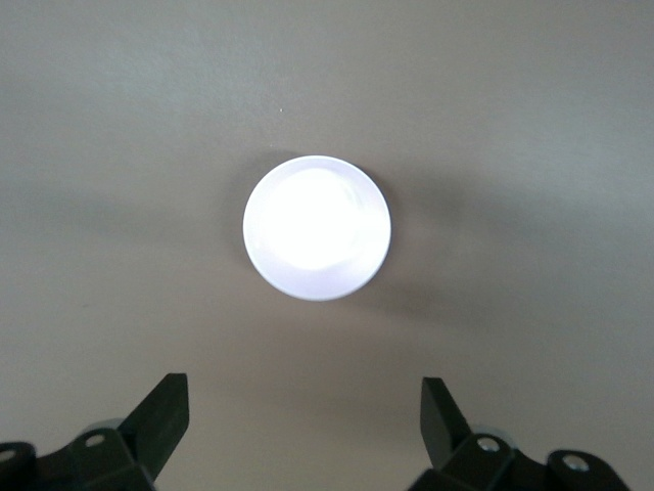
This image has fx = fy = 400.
Prompt: Suppose you drive the end effector forward by 4 inches. Would you still come up short of the pink bowl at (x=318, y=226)?
Response: Yep

Prompt: how far is the pink bowl off the gripper line vertically in the hand cam
Response: Should be 2.6 inches up.

